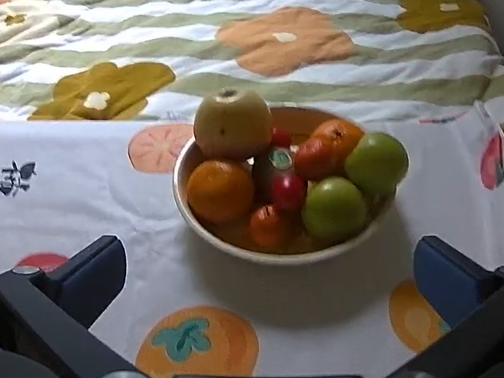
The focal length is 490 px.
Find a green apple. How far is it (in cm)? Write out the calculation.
Position in the image: (378, 162)
Edges: (360, 188), (396, 140)
Size in the image = √((396 − 360)² + (188 − 140)²) = 60 px
Physical size ≈ 5.1 cm
Depth = focal length × physical size / size in the image = 490 × 5.1 / 60 = 41.6 cm
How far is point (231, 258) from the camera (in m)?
0.41
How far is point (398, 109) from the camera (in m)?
0.84
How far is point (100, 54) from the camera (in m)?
1.03
